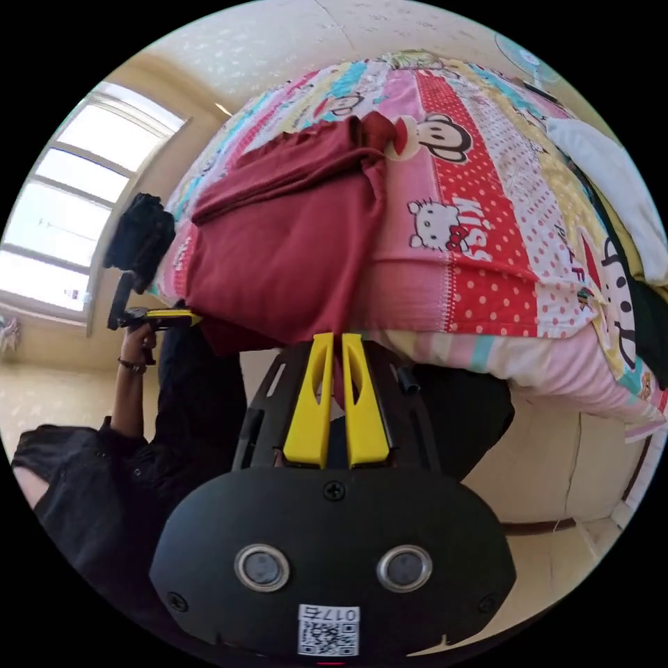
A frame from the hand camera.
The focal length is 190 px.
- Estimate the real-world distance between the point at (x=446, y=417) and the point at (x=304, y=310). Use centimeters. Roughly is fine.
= 24
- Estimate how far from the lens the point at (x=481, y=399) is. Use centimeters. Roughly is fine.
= 19
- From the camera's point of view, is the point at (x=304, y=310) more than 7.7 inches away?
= Yes.
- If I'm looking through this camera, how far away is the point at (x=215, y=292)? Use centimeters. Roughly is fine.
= 35
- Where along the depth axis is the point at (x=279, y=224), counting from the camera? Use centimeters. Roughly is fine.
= 31
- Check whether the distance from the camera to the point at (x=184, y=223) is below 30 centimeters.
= No.
